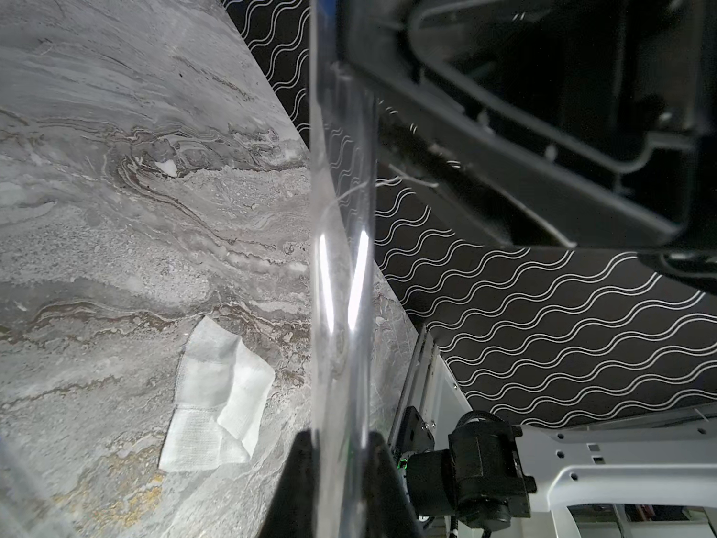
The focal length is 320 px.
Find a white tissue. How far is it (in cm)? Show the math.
Position in the image: (224, 379)
Opposite edges: (175, 391), (262, 414)
Size in pixels = sqrt((262 - 175)**2 + (414 - 391)**2) = 90 px
Physical size ~ 7.8 cm
Distance = focal length * physical size / size in pixels = 320 * 7.8 / 90 = 27.7 cm
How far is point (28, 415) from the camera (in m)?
0.179
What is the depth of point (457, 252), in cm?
57.9
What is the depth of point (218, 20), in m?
0.496
